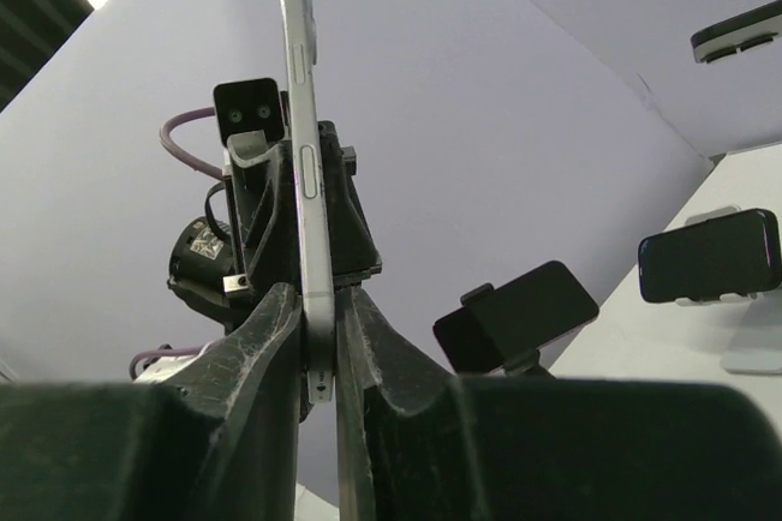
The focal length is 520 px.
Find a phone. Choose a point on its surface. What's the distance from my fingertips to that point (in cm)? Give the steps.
Where the fingertips would meet: at (320, 298), depth ≈ 14.9 cm
Phone: at (712, 259), depth ≈ 49.5 cm
Ahead = object depth − fingertip depth = 49.5 − 14.9 = 34.6 cm
Right of the fingertips ≈ 37.3 cm
Down from the fingertips ≈ 0.7 cm
Straight-line distance = √(ahead² + right² + down²) = √(34.6² + 37.3² + 0.7²) = 50.9 cm
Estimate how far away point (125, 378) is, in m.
0.82
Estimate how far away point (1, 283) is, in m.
0.81
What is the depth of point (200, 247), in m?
0.35
